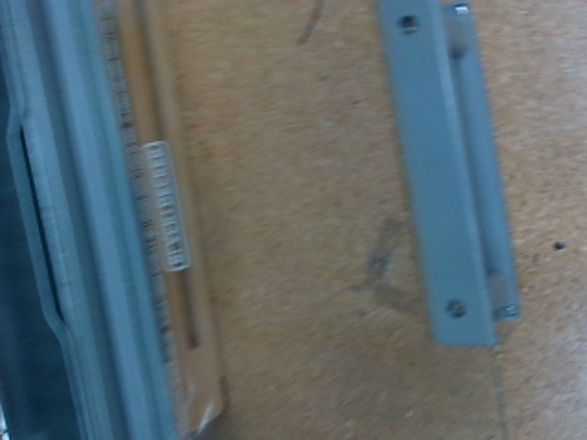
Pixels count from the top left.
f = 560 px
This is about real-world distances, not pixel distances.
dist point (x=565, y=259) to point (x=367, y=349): 4.1 in.
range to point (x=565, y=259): 9.5 in.
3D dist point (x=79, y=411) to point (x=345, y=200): 6.4 in.
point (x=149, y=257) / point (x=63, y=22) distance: 4.5 in.
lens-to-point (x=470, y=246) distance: 7.7 in.
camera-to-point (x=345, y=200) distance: 11.1 in.
